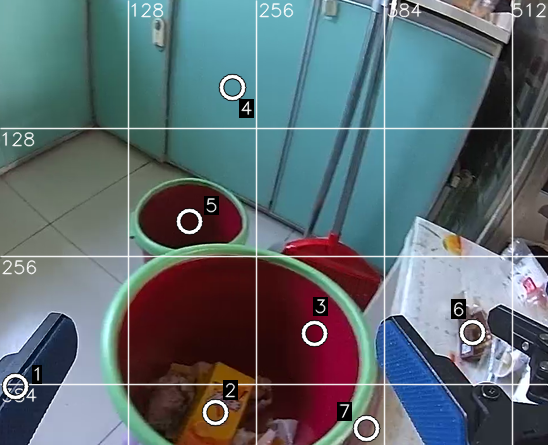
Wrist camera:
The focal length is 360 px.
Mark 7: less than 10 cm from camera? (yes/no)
No
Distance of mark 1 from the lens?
Roughly 6.4 cm
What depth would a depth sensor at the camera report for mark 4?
Roughly 94.0 cm
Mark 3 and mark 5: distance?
Roughly 54.9 cm
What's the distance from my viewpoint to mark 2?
Roughly 38.1 cm
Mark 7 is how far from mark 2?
Roughly 18.0 cm
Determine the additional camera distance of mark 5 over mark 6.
Roughly 49.9 cm
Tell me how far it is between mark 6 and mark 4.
Roughly 83.9 cm
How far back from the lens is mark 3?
Roughly 40.3 cm
